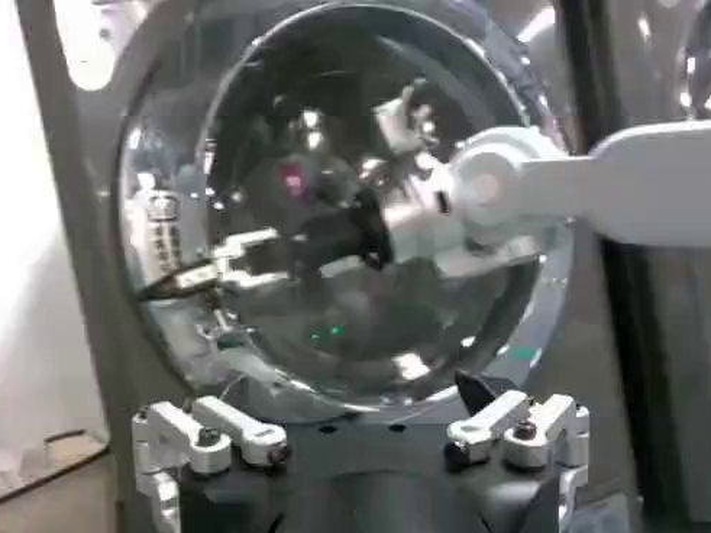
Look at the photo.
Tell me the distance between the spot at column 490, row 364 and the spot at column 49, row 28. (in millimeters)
Close to 623 mm.

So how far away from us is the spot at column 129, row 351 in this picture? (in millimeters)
502 mm from the camera.

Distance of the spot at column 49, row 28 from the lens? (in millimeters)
476 mm from the camera.

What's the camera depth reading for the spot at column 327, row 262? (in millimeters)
It's about 364 mm away.

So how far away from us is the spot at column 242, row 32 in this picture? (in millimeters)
Estimated at 496 mm.

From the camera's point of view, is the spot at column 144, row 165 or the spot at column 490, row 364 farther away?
The spot at column 490, row 364 is more distant.

